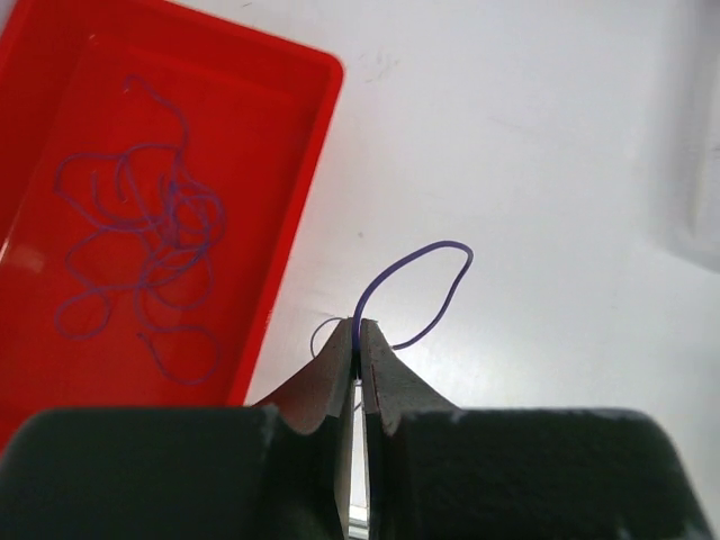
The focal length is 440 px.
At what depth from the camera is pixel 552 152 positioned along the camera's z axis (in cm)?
50.1

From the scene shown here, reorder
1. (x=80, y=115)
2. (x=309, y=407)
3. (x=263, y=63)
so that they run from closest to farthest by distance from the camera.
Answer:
(x=309, y=407)
(x=263, y=63)
(x=80, y=115)

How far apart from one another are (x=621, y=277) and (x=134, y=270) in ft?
1.752

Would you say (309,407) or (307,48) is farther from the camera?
(307,48)

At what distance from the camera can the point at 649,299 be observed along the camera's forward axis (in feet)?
1.605

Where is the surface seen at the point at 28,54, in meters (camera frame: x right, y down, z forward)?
(-0.299, -0.218, 0.414)

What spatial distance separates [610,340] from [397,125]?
1.117 feet

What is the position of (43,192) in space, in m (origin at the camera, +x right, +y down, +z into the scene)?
(-0.310, -0.094, 0.449)

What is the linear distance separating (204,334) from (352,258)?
0.171 m

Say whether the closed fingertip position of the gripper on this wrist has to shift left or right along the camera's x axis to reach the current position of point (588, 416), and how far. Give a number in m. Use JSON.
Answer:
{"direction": "right", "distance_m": 0.020}

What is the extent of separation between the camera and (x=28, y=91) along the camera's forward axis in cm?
42.5

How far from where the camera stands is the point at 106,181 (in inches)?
17.88

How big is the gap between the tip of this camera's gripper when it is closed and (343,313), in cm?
31.3

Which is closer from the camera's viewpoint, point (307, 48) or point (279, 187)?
point (307, 48)

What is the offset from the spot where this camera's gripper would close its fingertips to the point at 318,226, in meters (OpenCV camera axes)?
(-0.029, -0.078, 0.321)

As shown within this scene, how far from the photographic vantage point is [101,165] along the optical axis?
0.456 meters

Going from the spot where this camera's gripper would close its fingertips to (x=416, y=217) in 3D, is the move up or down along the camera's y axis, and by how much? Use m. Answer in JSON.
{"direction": "up", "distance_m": 0.089}

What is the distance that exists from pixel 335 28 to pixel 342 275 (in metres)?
0.287

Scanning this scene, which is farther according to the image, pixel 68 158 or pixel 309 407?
pixel 68 158

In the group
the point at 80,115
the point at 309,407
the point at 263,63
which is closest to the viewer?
the point at 309,407

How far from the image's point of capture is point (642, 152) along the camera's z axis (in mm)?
511

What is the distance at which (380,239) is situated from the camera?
47.4cm

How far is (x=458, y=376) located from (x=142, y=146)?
0.414 metres

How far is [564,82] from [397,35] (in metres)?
0.209

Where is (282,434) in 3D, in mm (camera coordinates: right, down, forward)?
(-5, 13, 37)

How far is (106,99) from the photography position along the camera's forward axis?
464 millimetres

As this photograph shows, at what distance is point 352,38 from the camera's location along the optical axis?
497mm
